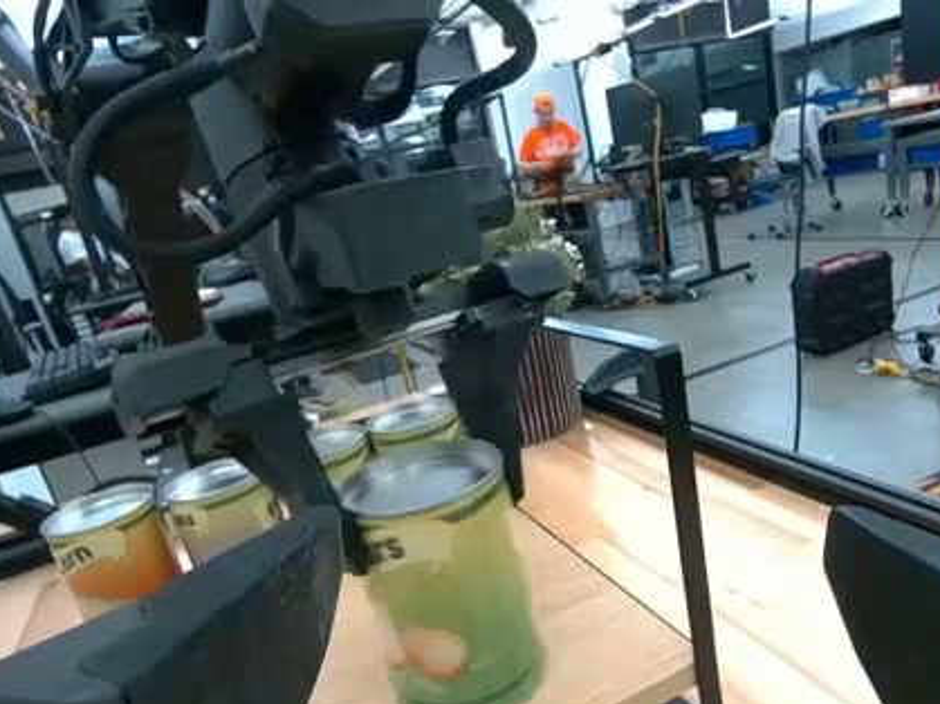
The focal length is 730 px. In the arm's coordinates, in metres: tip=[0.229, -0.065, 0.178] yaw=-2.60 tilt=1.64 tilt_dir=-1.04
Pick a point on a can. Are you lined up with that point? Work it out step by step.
Can: pixel (449, 588)
Going straight down, the gripper lands: below the image
Gap right in the image ~ -0.058 m
Gap up in the image ~ 0.147 m
Image right, in the arm's axes = (cos(yaw), sin(yaw)) = (cos(-2.60), sin(-2.60)) = (-0.857, -0.516)
Image up, in the arm's axes = (-sin(yaw), cos(yaw)) = (0.516, -0.857)
Move = gap right * image right + gap up * image up = -0.058 * (-0.857, -0.516) + 0.147 * (0.516, -0.857) = (0.126, -0.096) m
New position = tip + move = (0.229, -0.065) + (0.126, -0.096) = (0.355, -0.161) m
Length of the move = sqrt(0.126**2 + (-0.096)**2) = 0.158 m
Lined up (within 0.02 m)? 0.158 >= 0.02, so no
